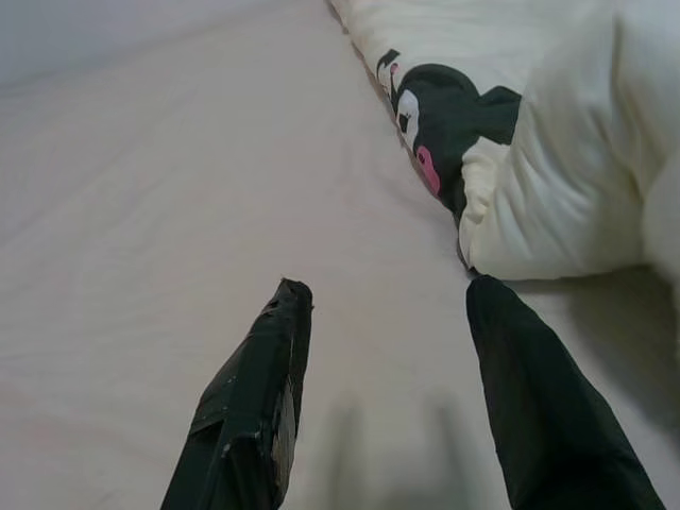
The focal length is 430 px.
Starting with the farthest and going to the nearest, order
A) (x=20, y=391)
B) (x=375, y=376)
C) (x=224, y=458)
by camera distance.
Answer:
1. (x=20, y=391)
2. (x=375, y=376)
3. (x=224, y=458)

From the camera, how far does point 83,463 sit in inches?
10.33

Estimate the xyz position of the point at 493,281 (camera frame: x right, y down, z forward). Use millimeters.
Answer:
(36, 6, 103)

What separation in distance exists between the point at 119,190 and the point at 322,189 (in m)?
0.234

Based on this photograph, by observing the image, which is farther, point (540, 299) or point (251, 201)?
point (251, 201)

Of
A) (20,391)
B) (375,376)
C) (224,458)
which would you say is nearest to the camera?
(224,458)

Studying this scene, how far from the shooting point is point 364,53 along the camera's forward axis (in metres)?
0.476

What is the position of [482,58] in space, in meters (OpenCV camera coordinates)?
(0.115, -0.161, 0.354)

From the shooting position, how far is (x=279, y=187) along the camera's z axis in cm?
39.8

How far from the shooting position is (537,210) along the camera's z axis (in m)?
0.234

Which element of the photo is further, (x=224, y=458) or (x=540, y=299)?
(x=540, y=299)

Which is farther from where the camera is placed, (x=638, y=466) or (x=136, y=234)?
(x=136, y=234)

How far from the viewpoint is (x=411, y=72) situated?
1.200 ft

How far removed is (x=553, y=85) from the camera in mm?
192

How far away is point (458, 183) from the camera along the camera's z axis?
0.306m

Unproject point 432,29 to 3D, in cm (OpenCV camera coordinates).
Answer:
(8.5, -21.2, 40.4)

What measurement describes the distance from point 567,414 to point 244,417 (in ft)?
0.159

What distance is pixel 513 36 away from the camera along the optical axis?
0.370 meters

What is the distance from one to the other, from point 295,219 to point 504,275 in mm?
174

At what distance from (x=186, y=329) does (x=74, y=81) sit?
0.710 metres

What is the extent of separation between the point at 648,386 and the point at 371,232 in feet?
0.636

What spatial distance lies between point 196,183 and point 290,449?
39.8 centimetres

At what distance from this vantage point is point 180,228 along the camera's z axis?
0.394 meters
